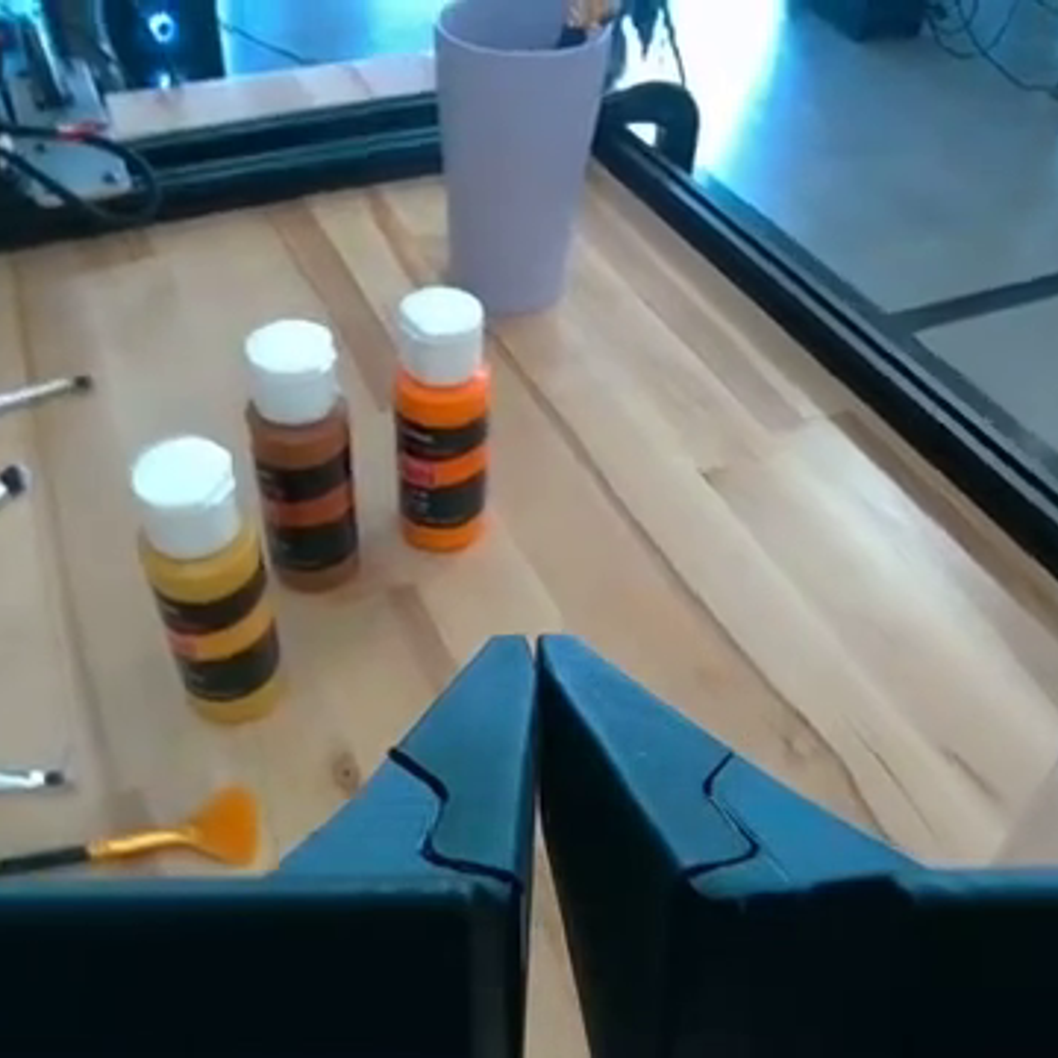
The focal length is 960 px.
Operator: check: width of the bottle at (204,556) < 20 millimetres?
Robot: Nope
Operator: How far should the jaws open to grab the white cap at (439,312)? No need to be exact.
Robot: About 27 millimetres
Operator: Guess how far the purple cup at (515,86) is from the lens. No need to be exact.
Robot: About 395 millimetres
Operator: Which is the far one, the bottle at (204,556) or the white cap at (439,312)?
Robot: The white cap
